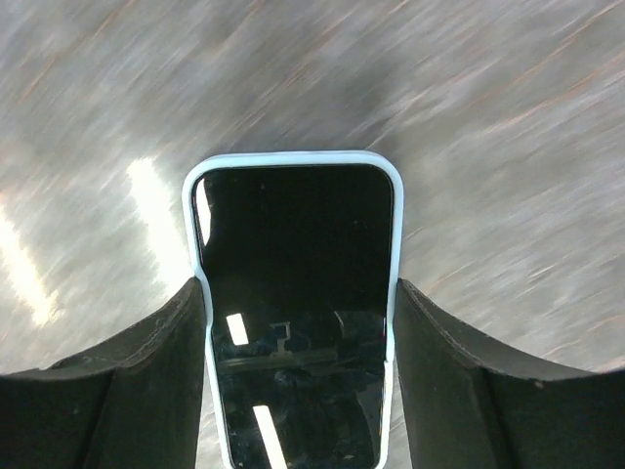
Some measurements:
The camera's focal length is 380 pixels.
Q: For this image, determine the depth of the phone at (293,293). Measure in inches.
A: 5.6 in
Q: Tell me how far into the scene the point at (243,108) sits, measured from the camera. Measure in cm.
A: 13.0 cm
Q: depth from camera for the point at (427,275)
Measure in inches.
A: 6.3 in
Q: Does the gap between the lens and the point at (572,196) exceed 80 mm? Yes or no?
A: Yes
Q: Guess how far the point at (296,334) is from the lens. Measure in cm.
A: 14.8 cm
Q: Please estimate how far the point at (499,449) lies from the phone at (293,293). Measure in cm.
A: 8.7 cm
